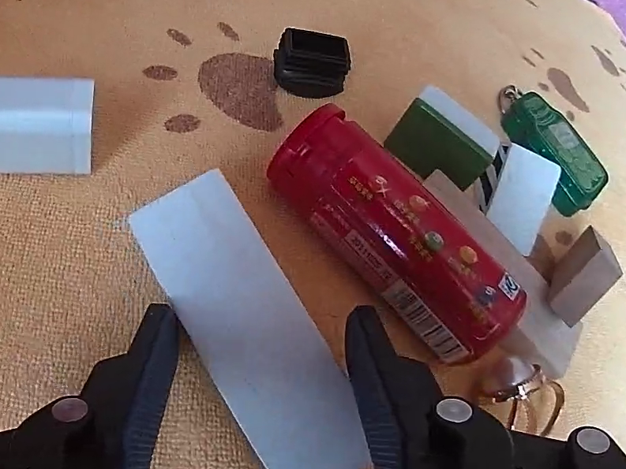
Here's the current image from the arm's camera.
<question>The red cylindrical tube: how wide?</question>
<answer>Approximately 3 centimetres.</answer>
<question>Which object has the greater depth, the long pale grey rectangular block seen at (x=277, y=377) or the red cylindrical tube?</question>
<answer>The red cylindrical tube, it's more distant.</answer>
